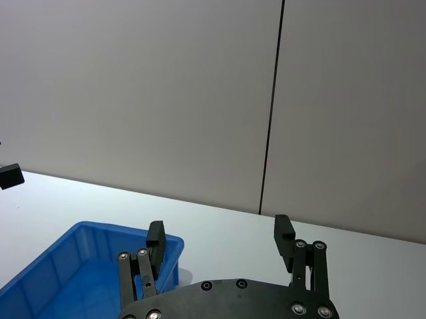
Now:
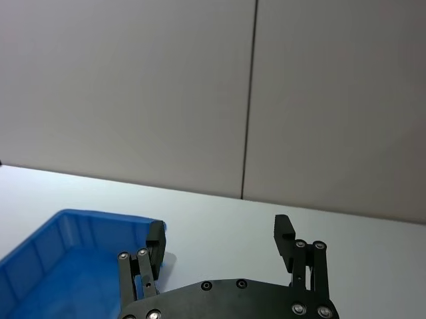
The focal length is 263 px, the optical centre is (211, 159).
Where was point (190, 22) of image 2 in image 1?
[213, 35]
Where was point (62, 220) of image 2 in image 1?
[79, 232]
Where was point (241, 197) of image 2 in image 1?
[260, 212]
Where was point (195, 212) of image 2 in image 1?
[212, 227]
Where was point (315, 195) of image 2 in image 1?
[337, 213]
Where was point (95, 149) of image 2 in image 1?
[113, 158]
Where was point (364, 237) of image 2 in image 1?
[392, 261]
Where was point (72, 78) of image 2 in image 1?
[93, 88]
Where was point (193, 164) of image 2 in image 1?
[211, 177]
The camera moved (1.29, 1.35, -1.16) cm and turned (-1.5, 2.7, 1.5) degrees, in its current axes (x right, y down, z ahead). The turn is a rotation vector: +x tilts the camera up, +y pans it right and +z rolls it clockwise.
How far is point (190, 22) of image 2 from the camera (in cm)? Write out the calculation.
Same point in image 1: (213, 35)
Lens distortion: small
Without the rotation = (213, 35) rotated by (1.5, -2.7, -1.5) degrees = (197, 26)
Shift in x = 197 - 190 = 7 px, too small to triangulate
Depth ~ 47.5 cm
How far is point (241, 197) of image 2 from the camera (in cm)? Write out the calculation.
Same point in image 1: (260, 212)
Lens distortion: small
Without the rotation = (260, 212) rotated by (1.5, -2.7, -1.5) degrees = (248, 203)
Shift in x = 248 - 241 = 7 px, too small to triangulate
Depth ~ 59.9 cm
